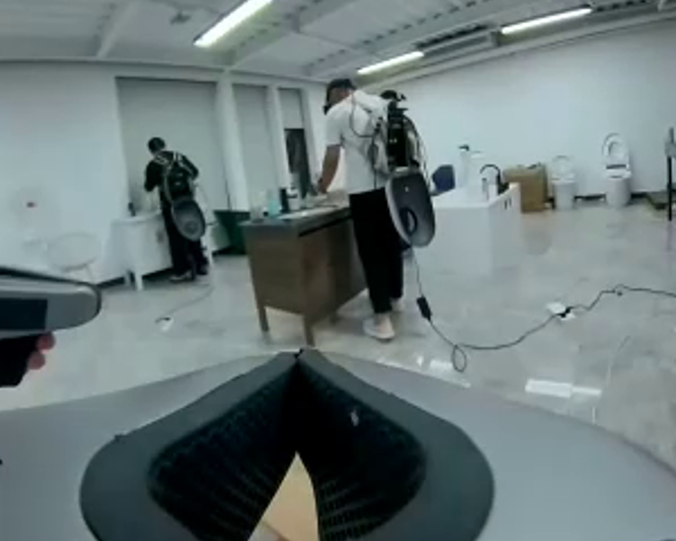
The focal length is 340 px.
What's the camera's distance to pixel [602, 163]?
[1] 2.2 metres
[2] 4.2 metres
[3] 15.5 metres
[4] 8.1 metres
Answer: [2]
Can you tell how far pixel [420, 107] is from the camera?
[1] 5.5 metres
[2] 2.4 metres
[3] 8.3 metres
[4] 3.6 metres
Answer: [1]
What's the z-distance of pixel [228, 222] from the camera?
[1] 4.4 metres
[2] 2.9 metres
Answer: [1]
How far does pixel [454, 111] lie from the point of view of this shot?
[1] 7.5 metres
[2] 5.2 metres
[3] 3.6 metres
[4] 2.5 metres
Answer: [2]
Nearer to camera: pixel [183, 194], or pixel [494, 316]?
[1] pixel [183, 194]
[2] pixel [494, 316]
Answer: [2]
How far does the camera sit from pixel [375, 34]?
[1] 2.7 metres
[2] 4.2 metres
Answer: [2]
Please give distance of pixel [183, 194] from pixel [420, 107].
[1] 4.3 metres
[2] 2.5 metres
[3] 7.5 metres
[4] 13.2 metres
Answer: [1]
